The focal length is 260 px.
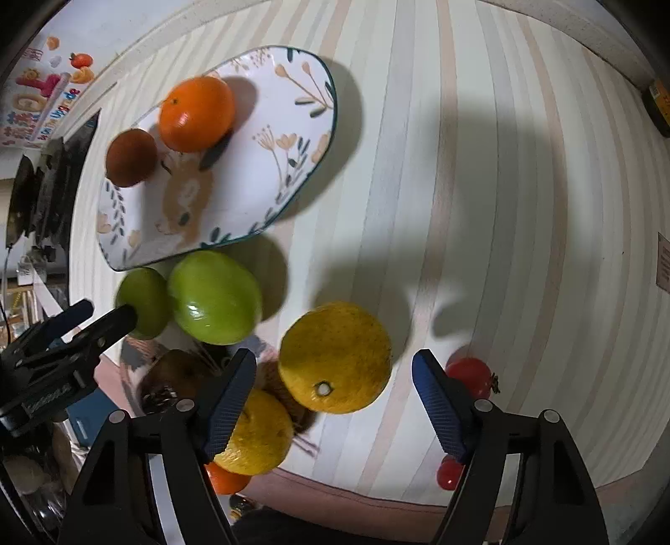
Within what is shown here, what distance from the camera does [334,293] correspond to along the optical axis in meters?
0.157

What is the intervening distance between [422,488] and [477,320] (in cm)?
14.1

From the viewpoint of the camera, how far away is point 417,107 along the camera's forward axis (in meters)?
0.133

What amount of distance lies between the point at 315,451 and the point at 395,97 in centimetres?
26.1

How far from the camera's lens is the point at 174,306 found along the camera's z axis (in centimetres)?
13.2

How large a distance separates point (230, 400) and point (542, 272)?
178 millimetres

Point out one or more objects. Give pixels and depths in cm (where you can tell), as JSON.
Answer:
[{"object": "yellow citrus", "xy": [335, 356], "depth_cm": 10.6}, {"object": "oval patterned plate", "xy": [293, 176], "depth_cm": 14.1}, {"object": "bottle", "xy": [660, 105]}]

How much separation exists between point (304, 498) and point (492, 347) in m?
0.206

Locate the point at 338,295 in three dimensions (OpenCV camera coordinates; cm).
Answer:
(0.3, 0.6, 15.6)

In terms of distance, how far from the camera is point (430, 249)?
0.461 feet

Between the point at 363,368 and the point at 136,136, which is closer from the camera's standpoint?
the point at 363,368

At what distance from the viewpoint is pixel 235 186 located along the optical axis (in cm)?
16.1

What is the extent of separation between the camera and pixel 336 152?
15.0 cm

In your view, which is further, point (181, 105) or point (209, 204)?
point (209, 204)

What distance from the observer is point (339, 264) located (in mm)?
155

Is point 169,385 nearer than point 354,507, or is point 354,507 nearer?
point 169,385

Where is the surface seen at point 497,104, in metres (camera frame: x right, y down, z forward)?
(0.112, -0.123, 0.118)

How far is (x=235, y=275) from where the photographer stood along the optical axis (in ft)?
0.447
